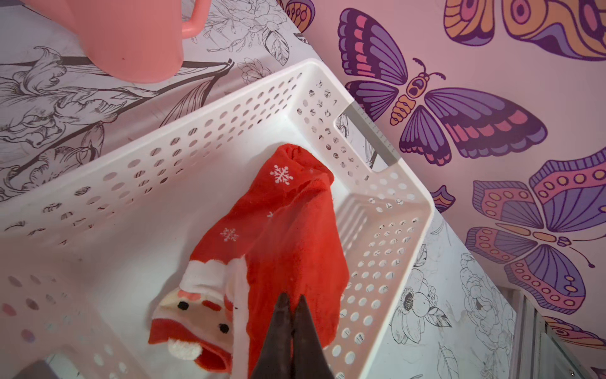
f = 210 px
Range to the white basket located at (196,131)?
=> 16.7 centimeters.
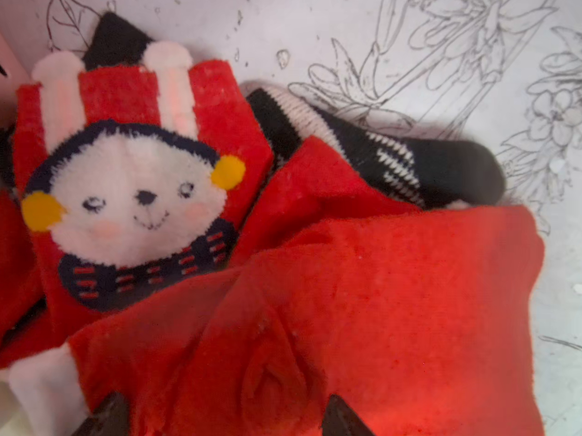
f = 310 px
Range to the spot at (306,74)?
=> 13.3 centimeters.
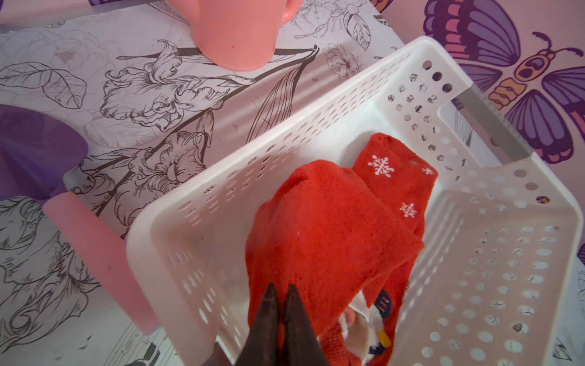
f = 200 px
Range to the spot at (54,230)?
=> 14.4 centimeters.
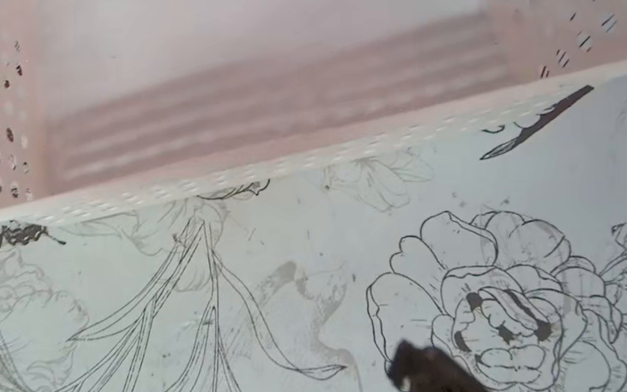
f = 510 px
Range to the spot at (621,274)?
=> 29.7 centimeters.
